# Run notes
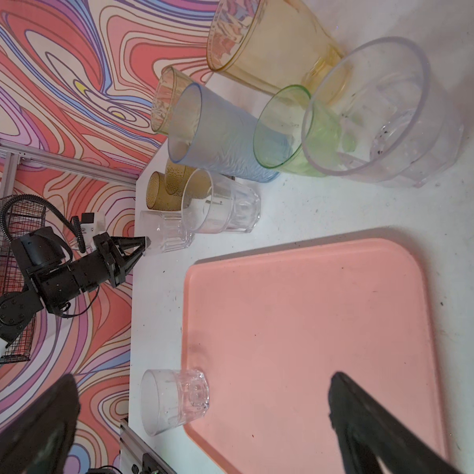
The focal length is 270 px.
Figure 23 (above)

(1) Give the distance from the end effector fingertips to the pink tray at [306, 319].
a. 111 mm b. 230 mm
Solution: b
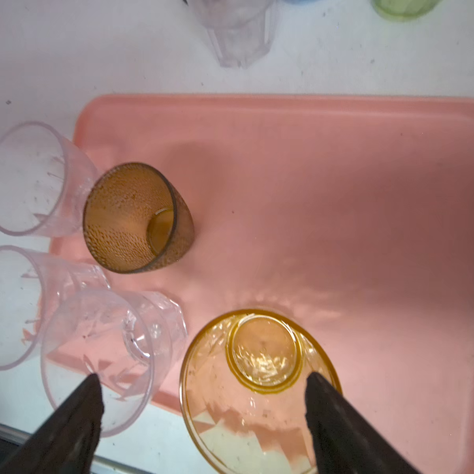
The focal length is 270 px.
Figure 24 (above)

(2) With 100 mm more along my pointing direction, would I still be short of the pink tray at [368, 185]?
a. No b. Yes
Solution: b
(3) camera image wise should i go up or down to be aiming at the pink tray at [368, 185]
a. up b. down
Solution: a
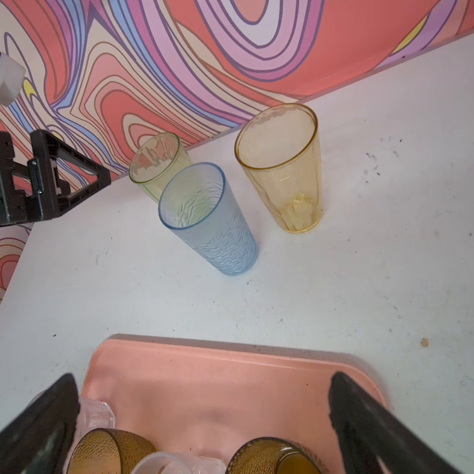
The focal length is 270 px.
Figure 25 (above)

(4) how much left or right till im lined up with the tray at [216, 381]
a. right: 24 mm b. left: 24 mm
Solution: a
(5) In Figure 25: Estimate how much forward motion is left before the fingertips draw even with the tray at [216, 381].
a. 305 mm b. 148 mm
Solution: b
